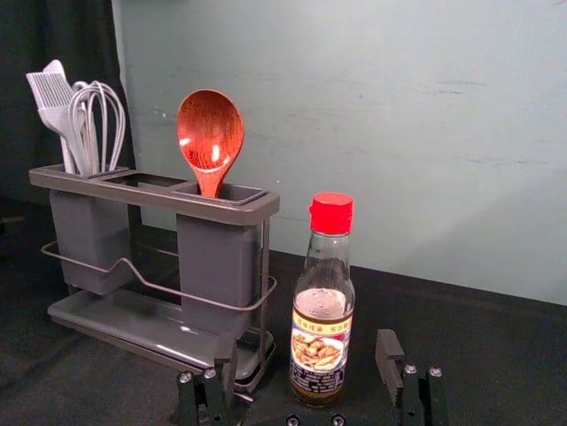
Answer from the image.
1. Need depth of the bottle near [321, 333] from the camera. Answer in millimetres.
250 mm, roughly.
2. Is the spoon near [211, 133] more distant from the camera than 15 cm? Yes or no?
Yes.
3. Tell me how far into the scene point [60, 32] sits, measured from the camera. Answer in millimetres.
It's roughly 789 mm from the lens.
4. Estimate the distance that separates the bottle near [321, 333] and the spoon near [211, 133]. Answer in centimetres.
Approximately 18 cm.
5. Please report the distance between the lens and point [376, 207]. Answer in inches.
Estimated at 31 in.
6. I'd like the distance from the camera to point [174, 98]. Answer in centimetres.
It's about 89 cm away.
